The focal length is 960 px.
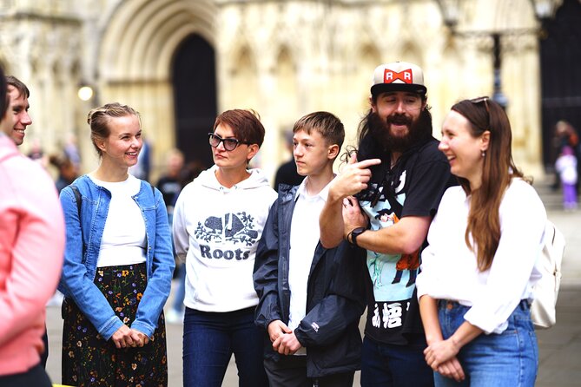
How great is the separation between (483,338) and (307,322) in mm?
854

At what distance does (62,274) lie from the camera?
396cm

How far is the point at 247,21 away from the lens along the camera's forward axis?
60.3 ft

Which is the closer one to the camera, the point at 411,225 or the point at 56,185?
the point at 411,225

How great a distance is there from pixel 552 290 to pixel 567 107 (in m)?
15.4

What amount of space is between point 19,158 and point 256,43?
1627 cm

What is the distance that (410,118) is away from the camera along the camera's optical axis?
3.62 metres

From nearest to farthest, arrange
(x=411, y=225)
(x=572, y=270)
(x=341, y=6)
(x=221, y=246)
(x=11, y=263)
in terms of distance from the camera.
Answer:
(x=11, y=263), (x=411, y=225), (x=221, y=246), (x=572, y=270), (x=341, y=6)

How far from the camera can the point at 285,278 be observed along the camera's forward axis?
12.9 feet

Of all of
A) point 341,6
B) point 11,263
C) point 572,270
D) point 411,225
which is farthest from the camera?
point 341,6

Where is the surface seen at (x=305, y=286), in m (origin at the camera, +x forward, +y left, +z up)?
(3.90, -0.06, -0.38)

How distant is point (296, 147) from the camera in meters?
3.93

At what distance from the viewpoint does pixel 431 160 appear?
3.54 meters

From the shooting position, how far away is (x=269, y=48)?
1841 cm

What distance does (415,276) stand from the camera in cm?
358

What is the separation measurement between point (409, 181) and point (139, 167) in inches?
433

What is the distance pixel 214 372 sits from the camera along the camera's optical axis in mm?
4141

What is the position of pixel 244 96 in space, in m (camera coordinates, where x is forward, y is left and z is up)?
(19.09, 0.92, 1.93)

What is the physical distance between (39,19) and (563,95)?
412 inches

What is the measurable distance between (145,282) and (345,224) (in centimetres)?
98

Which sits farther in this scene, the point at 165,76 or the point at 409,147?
the point at 165,76

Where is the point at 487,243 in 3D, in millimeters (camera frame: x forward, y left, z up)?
(3105, -639, -162)

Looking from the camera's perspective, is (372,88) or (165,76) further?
(165,76)
